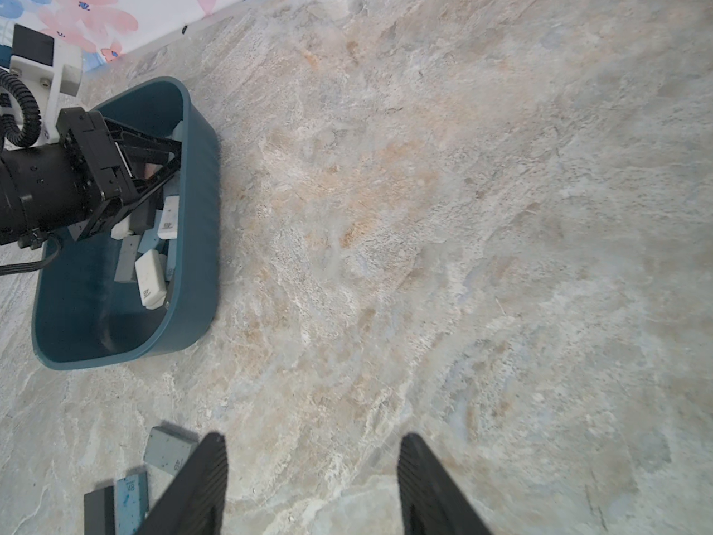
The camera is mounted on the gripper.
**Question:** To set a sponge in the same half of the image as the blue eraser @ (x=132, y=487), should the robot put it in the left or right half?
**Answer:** left

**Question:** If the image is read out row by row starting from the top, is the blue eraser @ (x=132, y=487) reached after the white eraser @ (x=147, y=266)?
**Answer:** yes

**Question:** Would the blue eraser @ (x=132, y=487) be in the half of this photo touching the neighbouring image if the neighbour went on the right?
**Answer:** no

